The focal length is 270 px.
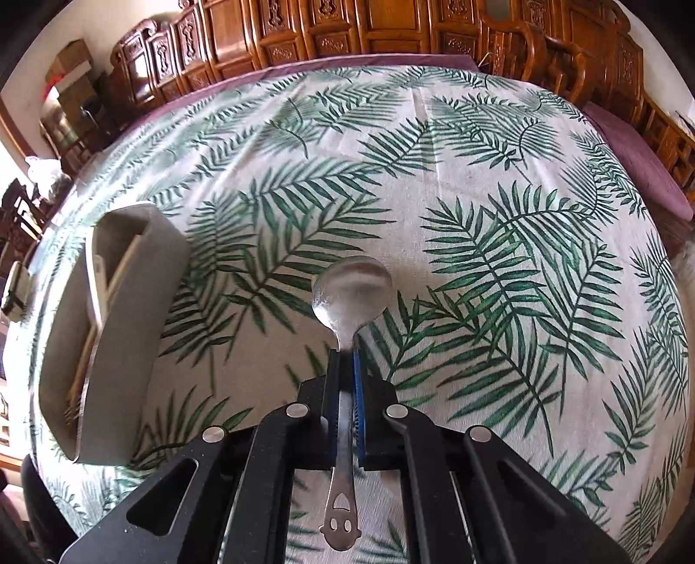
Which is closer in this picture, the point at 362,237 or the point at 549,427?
the point at 549,427

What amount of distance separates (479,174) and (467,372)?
16.2 centimetres

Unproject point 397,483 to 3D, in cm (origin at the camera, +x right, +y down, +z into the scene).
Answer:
(2.6, 9.6, 10.9)

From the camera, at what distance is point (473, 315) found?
141mm

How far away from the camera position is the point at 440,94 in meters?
0.27

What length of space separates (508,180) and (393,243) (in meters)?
0.13

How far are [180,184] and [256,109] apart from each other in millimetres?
169

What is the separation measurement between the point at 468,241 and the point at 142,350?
23.8 centimetres

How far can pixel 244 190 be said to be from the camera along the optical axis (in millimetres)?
219

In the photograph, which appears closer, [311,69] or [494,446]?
[494,446]

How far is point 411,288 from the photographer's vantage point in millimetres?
154

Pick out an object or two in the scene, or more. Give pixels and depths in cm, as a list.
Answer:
- palm-leaf tablecloth (500,217): 16.8 cm
- shiny steel spoon (352,291): 13.7 cm

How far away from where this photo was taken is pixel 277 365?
0.477 feet

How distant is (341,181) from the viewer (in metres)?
0.20

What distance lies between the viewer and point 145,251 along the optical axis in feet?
0.47

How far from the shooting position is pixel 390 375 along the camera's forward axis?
0.14 metres

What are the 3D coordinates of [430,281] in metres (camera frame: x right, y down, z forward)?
(0.051, -0.007, 0.155)

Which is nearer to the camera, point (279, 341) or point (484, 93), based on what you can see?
point (279, 341)
